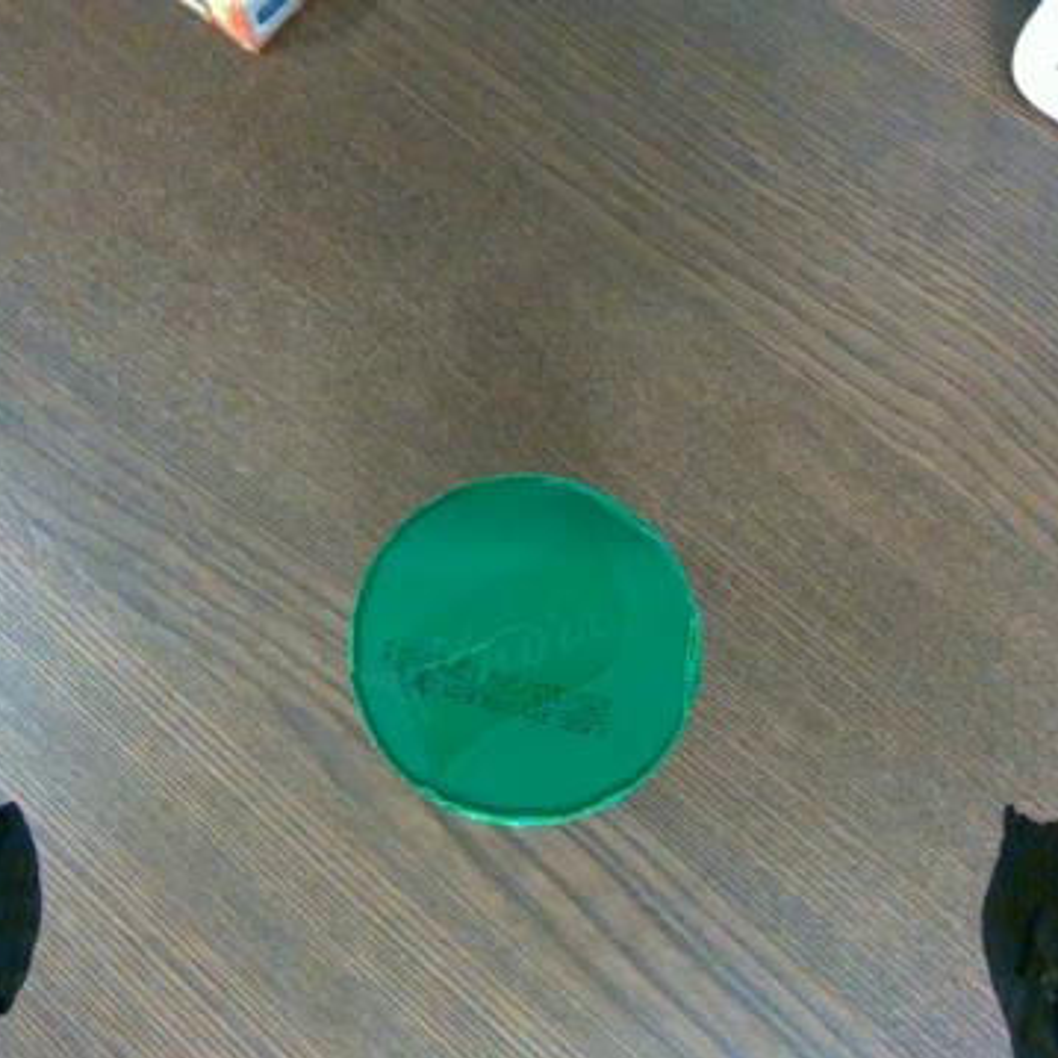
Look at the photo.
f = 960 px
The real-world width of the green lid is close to 2.5 inches.
